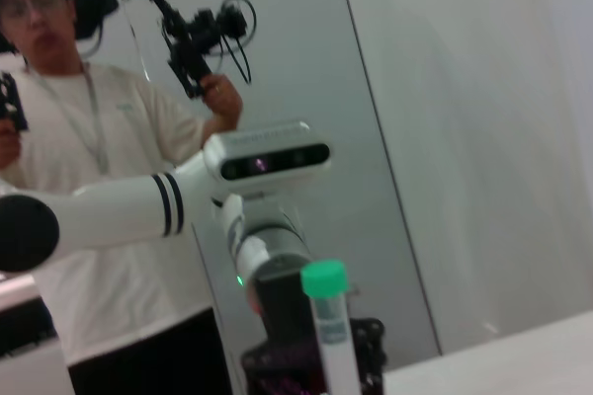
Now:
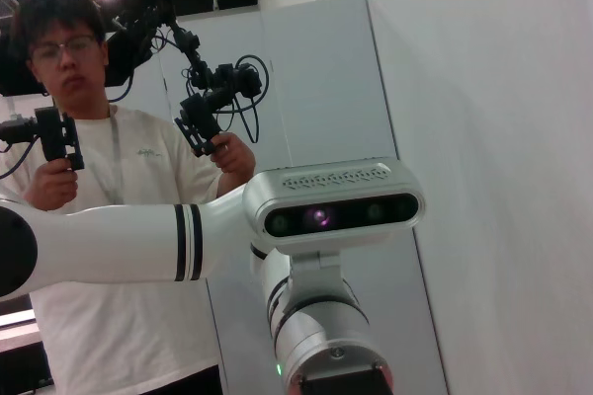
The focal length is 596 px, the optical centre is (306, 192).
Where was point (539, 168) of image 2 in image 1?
[503, 99]
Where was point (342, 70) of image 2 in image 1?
[310, 9]
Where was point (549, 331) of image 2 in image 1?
[518, 250]
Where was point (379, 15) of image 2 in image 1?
out of view
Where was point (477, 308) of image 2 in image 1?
[452, 233]
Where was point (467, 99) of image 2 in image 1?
[434, 33]
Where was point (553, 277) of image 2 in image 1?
[520, 201]
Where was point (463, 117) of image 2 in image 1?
[430, 51]
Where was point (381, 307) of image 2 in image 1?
[362, 239]
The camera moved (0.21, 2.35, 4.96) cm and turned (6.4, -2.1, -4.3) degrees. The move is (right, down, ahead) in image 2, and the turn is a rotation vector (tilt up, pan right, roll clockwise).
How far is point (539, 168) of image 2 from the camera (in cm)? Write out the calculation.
In image 1: (503, 99)
Lens distortion: small
Without the rotation = (503, 99) rotated by (-6.4, 2.1, 4.3) degrees = (529, 181)
Shift in y = 181 − 168 = 13 px
Pixels from centre = 181 − 192 = -11 px
Depth = (focal length × move down − pixels from centre × move ahead) / shift = (596 × 2.35 − (-11) × 4.96) / 13 = (1400.6 − (-54.56)) / 13 = 1455.16 / 13 = 111.9 cm
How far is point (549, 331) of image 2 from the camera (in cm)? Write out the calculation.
In image 1: (518, 250)
Lens distortion: small
Without the rotation = (518, 250) rotated by (-6.4, 2.1, 4.3) degrees = (540, 337)
Shift in x = 540 − 549 = -9 px, too small to triangulate
Depth by eye ≈ 116.0 cm
